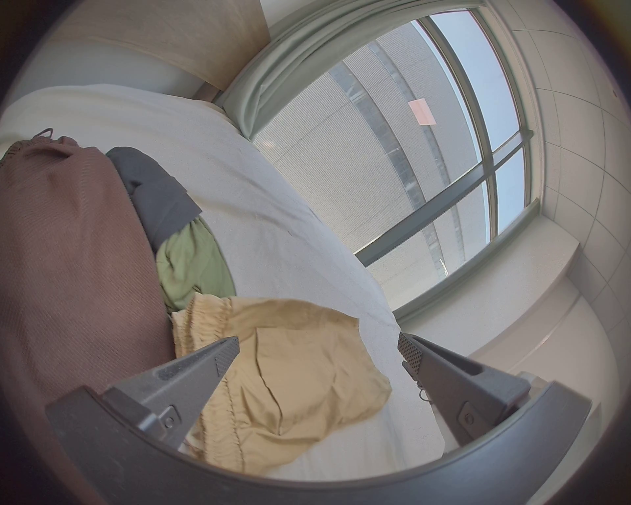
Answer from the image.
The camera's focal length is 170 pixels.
From where this photo was taken, how far away is pixel [167, 179] in m? Roughly is fine. Tell me briefly.
Approximately 0.16m.
Tell me which of pixel [173, 216] and pixel [374, 119] is more distant from the lens. Tell me briefly.
I'd go with pixel [374, 119].
Estimate the true distance between pixel [300, 98] and pixel [167, 179]. Measure in m. Roughly is fine. Tell me briefly.
approx 1.02m
Pixel [380, 203] closer than pixel [300, 98]? Return a boolean.
False
Measure how far pixel [374, 119] and pixel [173, 216] are from each other. Measure in m. Roughly is fine. Tell me briefly.
Around 1.24m, point to point.
Is pixel [424, 276] in excess of 0.9m from the lens? Return a boolean.
True
From where this photo was taken, how far away is pixel [364, 372] in m? Roughly is fine. Tell me briefly.
Looks like 0.34m.
Estimate how far pixel [424, 276] lies from pixel [380, 203] in the physical scene. Measure in m. Roughly is fine. Tell me briefly.
Approximately 1.07m.
